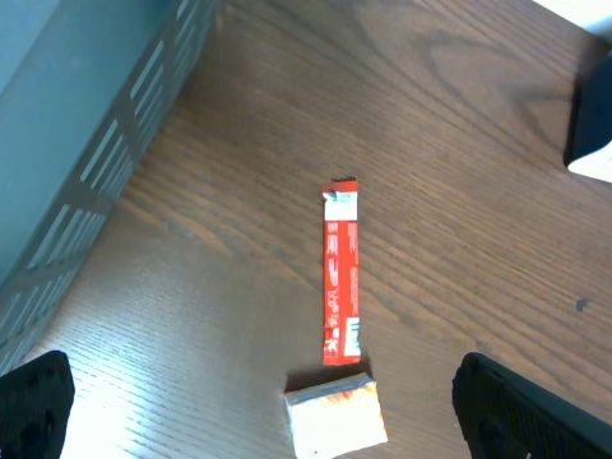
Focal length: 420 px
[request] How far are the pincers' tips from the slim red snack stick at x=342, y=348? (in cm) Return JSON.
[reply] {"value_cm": 27.4}
